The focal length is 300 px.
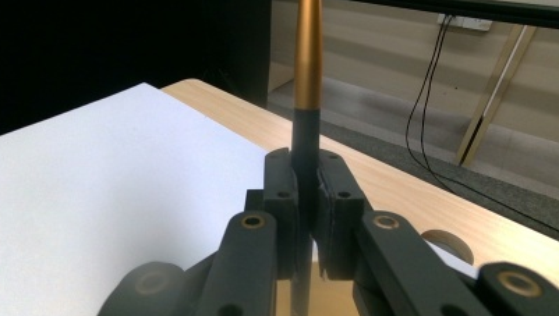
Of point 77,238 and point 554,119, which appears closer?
point 77,238

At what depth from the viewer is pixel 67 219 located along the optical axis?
0.308 m

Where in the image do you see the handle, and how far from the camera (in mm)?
(307, 73), 85 mm

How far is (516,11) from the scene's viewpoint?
2.308 feet

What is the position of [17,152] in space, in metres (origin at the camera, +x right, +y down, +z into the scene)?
(-0.355, -0.008, 0.400)

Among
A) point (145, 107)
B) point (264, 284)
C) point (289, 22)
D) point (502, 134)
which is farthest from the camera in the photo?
point (289, 22)

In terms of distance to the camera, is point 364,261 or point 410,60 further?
point 410,60

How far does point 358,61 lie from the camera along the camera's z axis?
143.1 centimetres

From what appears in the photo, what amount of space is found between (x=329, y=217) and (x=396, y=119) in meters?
1.678

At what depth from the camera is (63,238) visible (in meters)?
0.288

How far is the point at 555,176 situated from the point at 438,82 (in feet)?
2.061

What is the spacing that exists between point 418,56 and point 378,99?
0.394m

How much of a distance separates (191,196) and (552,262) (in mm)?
359

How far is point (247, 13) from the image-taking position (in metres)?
1.116

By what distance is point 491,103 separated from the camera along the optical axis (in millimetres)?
1189

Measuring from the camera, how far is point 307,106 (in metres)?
0.088

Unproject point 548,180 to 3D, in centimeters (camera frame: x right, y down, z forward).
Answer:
(114.3, 9.5, 129.8)

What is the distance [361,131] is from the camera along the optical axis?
1685 mm
